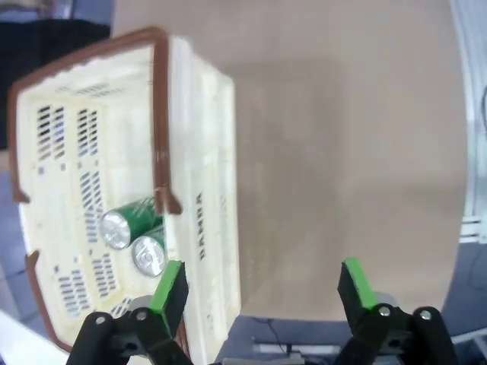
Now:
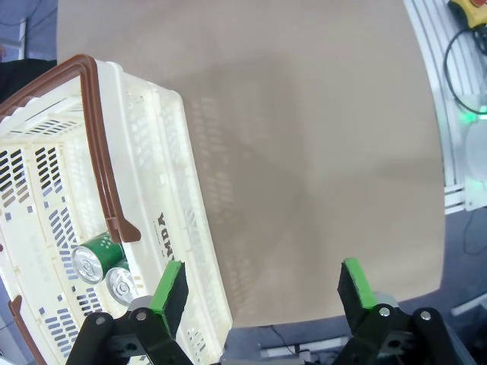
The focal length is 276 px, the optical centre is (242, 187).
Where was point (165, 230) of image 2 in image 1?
[201, 209]
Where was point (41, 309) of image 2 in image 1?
[56, 267]
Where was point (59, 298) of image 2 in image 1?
[75, 259]
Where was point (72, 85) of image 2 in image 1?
[141, 53]
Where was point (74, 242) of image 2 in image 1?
[100, 206]
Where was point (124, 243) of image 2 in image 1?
[167, 214]
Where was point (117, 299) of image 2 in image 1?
[139, 268]
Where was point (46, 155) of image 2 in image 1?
[87, 117]
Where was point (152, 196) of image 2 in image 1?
[196, 174]
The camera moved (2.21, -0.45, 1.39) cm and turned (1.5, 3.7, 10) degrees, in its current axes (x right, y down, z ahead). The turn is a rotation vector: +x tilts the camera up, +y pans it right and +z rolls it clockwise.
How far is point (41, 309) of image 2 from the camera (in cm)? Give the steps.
In image 1: (56, 267)
Lens distortion: too large to triangulate
Depth by eye ≈ 29.8 cm
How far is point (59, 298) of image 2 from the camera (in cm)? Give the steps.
In image 1: (75, 259)
Lens distortion: too large to triangulate
Depth by eye ≈ 34.1 cm
